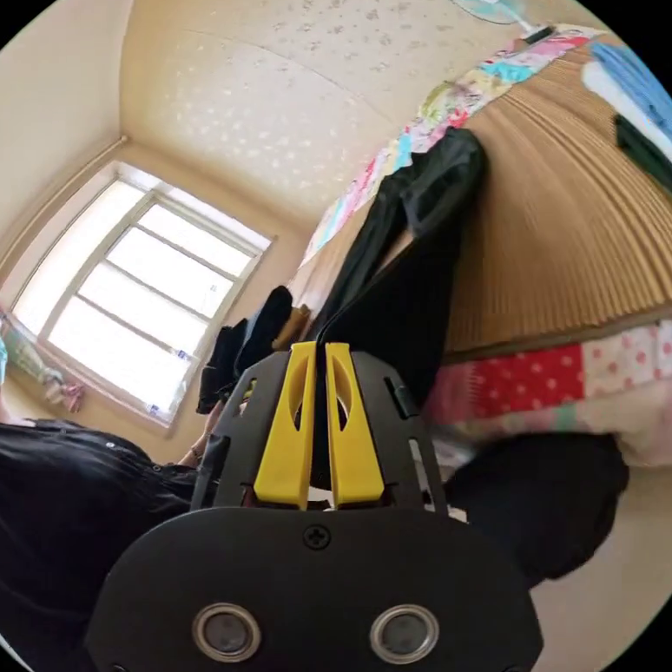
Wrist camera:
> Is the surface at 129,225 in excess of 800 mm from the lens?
yep
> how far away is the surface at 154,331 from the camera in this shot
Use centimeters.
From the lens, the surface at 154,331 is about 151.4 cm away.
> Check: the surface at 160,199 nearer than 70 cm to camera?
nope
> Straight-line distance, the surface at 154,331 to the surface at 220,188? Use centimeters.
The 3D distance between the surface at 154,331 and the surface at 220,188 comes to 130.6 cm.
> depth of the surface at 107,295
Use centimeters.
Along the camera's viewing axis, the surface at 107,295 is 135.7 cm out.
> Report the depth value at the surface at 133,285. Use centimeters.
Measured from the camera, the surface at 133,285 is 147.7 cm away.
